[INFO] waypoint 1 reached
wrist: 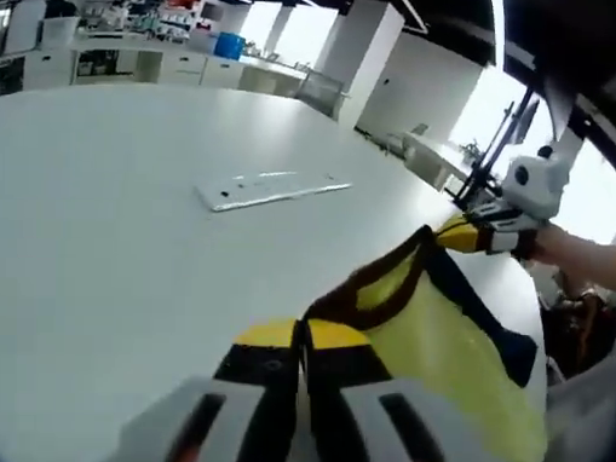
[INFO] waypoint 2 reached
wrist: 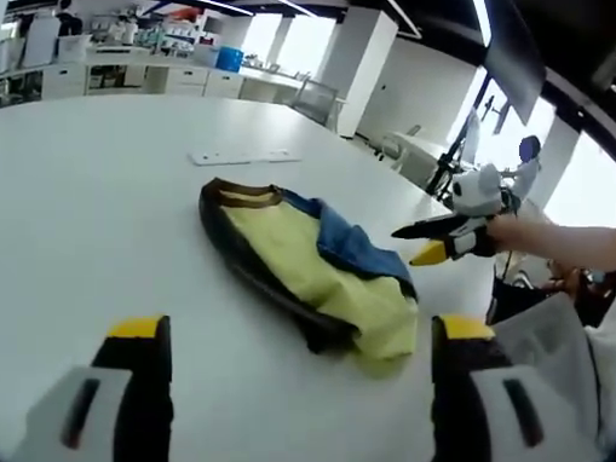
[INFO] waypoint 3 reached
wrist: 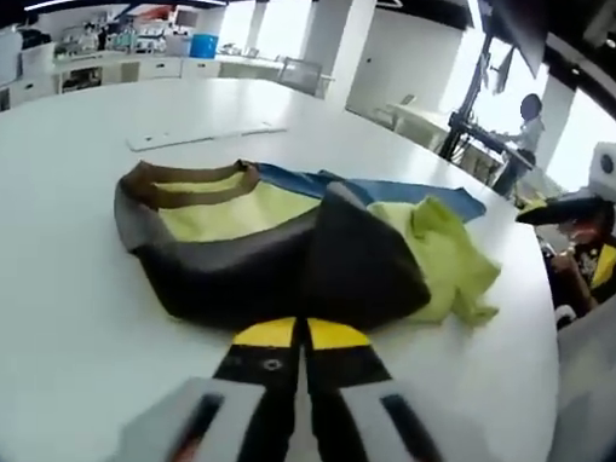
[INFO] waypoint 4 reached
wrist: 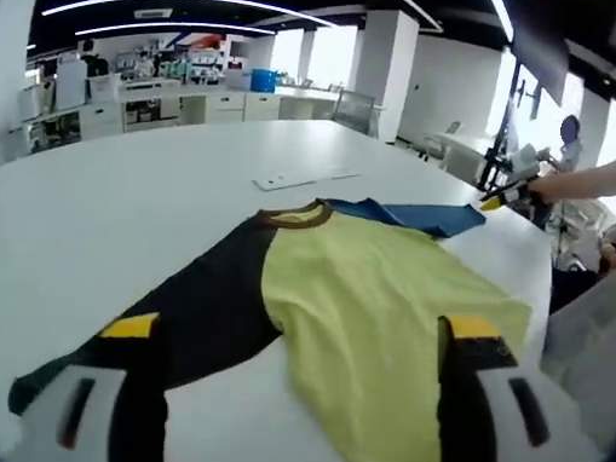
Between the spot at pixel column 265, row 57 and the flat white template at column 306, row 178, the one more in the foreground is the flat white template at column 306, row 178.
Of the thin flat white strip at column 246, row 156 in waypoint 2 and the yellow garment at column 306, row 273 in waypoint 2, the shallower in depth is the yellow garment.
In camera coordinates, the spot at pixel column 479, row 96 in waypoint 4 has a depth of 139.3 inches.
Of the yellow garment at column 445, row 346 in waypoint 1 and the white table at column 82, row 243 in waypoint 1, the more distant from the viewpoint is the yellow garment.
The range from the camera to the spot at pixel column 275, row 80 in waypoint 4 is 95.8 inches.
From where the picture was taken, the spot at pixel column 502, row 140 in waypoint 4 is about 32.1 inches away.
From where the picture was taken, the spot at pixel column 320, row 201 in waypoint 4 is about 18.9 inches away.
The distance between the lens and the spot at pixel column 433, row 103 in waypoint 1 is 160.7 inches.
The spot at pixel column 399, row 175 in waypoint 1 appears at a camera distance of 27.8 inches.
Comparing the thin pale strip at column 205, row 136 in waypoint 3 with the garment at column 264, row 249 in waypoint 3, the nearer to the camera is the garment.
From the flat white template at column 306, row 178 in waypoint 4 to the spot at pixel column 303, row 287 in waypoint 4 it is 13.3 inches.
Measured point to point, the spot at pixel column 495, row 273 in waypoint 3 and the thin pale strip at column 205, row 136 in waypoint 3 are 15.9 inches apart.
